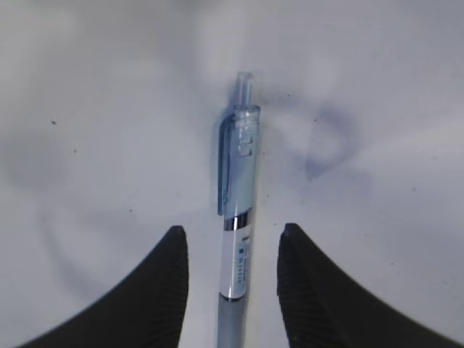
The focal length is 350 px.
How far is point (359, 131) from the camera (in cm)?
13.7
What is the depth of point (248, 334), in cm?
17.2
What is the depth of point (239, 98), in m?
0.142
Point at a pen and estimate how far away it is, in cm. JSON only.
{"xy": [239, 132], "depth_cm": 13.9}
